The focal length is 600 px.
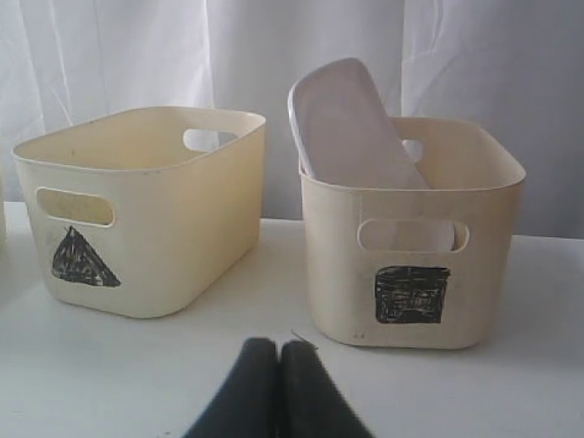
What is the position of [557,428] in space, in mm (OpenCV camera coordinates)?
(170, 135, 395)

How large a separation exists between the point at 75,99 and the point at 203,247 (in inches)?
15.22

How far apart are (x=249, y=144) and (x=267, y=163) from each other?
0.20m

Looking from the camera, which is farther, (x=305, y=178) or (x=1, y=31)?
(x=1, y=31)

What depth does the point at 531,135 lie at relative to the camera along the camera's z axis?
0.72 metres

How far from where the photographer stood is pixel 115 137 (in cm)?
67.4

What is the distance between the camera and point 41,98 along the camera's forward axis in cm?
81.7

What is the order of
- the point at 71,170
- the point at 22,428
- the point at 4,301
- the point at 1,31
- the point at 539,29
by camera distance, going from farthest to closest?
1. the point at 1,31
2. the point at 539,29
3. the point at 4,301
4. the point at 71,170
5. the point at 22,428

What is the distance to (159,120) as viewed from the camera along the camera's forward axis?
713 mm

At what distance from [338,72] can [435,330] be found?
0.26 m

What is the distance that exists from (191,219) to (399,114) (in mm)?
336

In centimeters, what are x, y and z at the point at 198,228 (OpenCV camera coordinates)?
(-8.2, 0.8, 52.9)

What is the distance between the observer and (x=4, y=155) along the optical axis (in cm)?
86.3

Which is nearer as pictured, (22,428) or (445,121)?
(22,428)

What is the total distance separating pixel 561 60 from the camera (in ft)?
2.25

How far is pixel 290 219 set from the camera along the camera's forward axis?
822 mm

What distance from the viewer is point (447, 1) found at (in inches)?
26.75

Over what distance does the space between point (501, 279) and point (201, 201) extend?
0.25 metres

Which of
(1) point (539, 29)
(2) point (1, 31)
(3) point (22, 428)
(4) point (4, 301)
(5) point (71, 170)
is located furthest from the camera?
(2) point (1, 31)

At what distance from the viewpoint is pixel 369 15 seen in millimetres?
700

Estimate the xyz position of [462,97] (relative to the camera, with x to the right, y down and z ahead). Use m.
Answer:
(0.200, -0.144, 0.719)

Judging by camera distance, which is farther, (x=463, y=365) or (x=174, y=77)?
(x=174, y=77)

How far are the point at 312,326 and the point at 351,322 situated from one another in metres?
0.05
